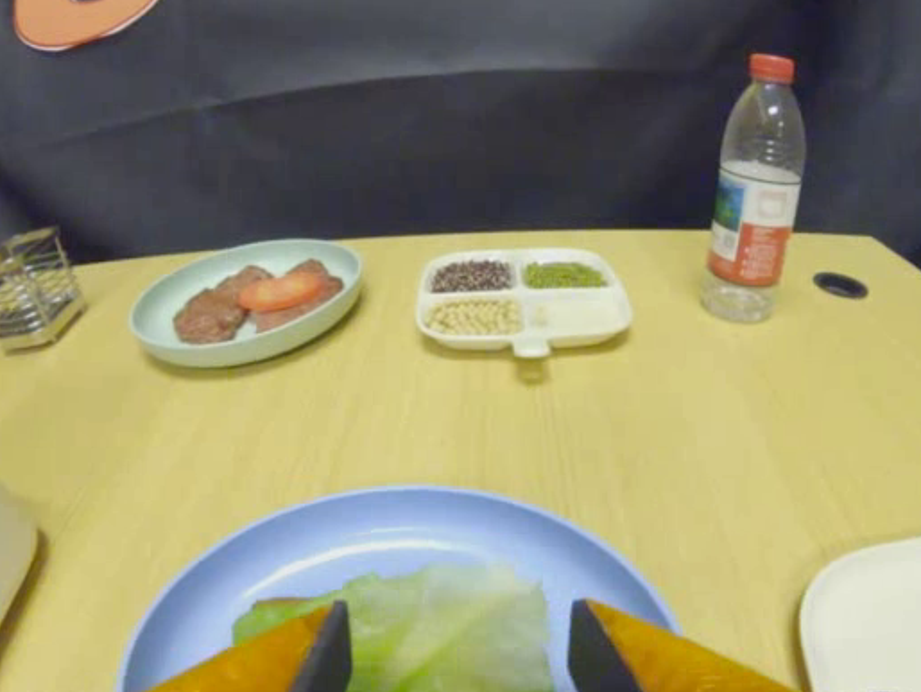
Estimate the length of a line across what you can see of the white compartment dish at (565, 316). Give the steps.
Real size: about 16.9 cm
Opposite edges: (416, 302), (629, 302)
Size in pixels = 629 - 416 = 213 px
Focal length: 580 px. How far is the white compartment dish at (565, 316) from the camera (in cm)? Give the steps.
Distance from the camera = focal length * real size / size in pixels = 580 * 16.9 / 213 = 46.0 cm
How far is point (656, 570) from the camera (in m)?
0.230
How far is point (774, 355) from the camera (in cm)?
39.5
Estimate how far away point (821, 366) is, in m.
0.377
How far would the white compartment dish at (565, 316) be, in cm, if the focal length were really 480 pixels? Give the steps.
Distance from the camera = focal length * real size / size in pixels = 480 * 16.9 / 213 = 38.1 cm
